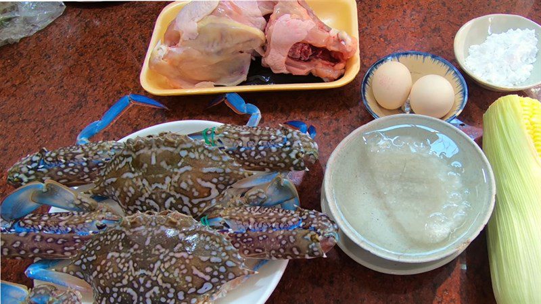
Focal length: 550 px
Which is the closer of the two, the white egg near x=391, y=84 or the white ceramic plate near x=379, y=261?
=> Between the white egg near x=391, y=84 and the white ceramic plate near x=379, y=261, the one more in the foreground is the white ceramic plate.
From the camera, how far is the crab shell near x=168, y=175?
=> The distance between the lens and the crab shell near x=168, y=175 is 510 millimeters.
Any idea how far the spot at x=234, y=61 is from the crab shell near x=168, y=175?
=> The real-world distance between the spot at x=234, y=61 and the crab shell near x=168, y=175 is approximately 212 millimeters.
